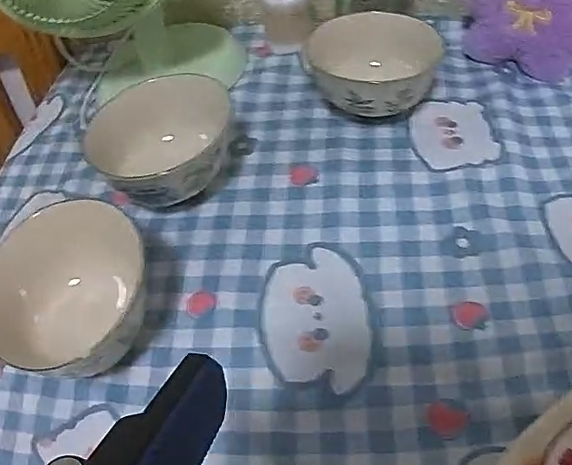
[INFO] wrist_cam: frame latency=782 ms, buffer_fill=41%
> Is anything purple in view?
Yes, there is a fuzzy purple object at the top right.
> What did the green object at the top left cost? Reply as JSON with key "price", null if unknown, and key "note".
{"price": null, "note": "The photo can't show what it cost."}
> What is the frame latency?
The frame latency is 782 ms.
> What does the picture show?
Three cream bowls stand on a blue and white checked tablecloth with cartoon faces and red shapes, with a green base and a fuzzy purple object behind them.
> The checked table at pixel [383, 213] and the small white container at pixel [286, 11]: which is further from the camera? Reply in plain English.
Checking the checked table at pixel [383, 213] against the small white container at pixel [286, 11], the farther from the camera turns out to be the small white container.
